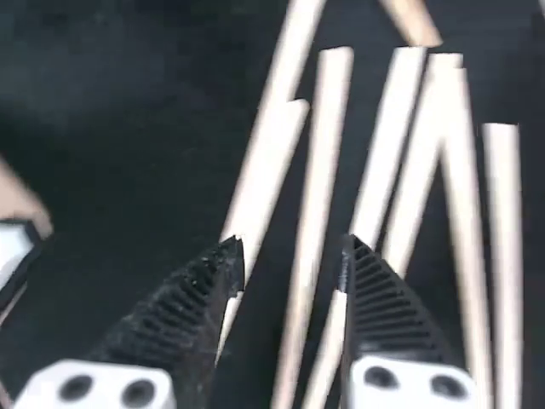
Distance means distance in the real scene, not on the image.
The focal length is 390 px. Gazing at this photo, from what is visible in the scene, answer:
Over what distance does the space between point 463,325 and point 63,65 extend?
0.184m

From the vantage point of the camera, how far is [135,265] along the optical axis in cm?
15.0

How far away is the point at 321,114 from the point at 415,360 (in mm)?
91

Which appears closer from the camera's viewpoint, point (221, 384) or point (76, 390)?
point (76, 390)

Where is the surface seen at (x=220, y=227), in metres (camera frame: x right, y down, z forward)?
(-0.018, 0.011, 0.149)

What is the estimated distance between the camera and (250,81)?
140 mm

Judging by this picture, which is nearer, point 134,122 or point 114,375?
point 114,375

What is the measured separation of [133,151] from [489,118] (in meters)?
0.133

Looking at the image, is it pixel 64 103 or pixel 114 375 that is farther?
pixel 64 103

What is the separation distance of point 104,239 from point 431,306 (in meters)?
0.132

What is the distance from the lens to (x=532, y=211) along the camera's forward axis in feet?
0.495

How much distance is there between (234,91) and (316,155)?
0.038 m

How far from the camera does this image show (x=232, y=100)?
0.141 m

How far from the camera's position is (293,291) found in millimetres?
154

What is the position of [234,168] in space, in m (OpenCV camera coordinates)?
(-0.012, -0.012, 0.145)

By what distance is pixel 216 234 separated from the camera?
0.149 meters

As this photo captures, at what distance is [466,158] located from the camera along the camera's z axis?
5.79 inches

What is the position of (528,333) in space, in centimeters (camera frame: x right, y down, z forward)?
(10.9, 5.6, 16.1)

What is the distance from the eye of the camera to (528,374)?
0.165 meters

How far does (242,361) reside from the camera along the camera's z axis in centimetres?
15.8

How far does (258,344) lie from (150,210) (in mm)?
69
